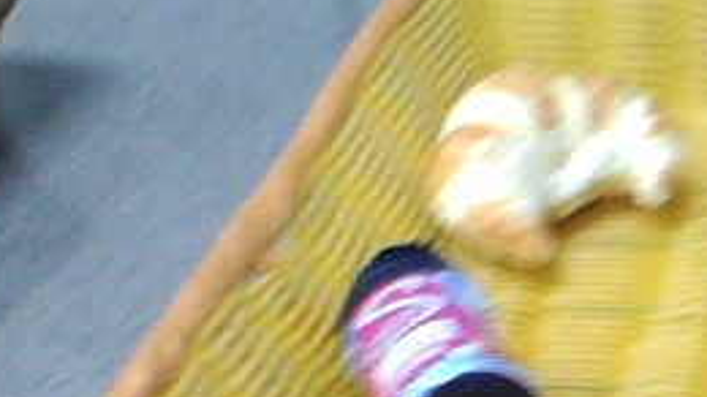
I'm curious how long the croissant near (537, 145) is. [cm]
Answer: roughly 9.7 cm
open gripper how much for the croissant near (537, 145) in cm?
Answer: roughly 6.0 cm
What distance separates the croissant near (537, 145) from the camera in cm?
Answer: roughly 50.2 cm
